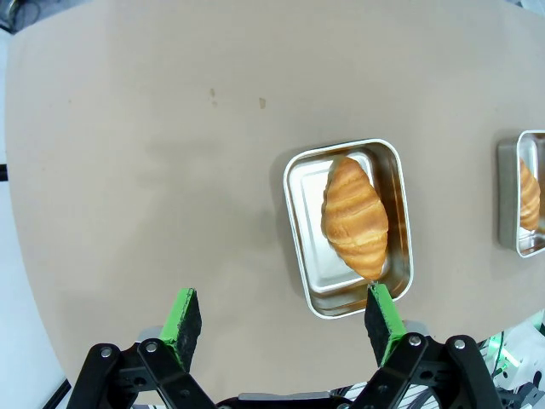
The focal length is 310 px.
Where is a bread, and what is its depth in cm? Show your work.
Pixel: (354, 213)
Opposite edges: (352, 267), (359, 165)
Size in pixels = √((359 − 352)² + (267 − 165)²) = 102 px
Physical size ≈ 11.5 cm
Distance = focal length × physical size ÷ size in pixels = 310 × 11.5 ÷ 102 = 35.0 cm
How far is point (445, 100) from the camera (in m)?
0.353
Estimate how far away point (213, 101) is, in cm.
33.6
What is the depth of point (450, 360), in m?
0.082
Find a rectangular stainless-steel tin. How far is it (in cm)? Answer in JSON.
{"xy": [526, 148], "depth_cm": 37.1}
